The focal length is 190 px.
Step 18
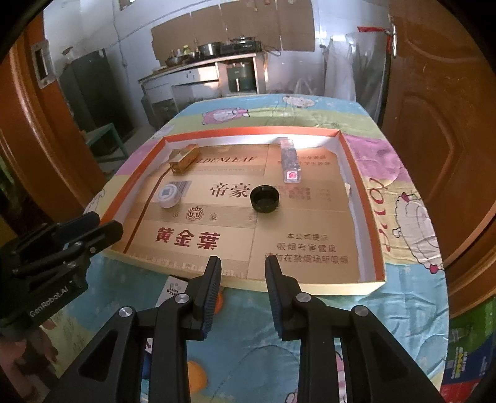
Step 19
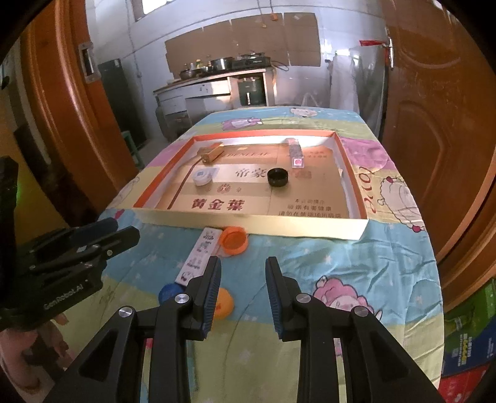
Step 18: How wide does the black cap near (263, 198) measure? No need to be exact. 3 centimetres
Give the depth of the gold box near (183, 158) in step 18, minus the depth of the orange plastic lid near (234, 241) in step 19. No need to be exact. 6 centimetres
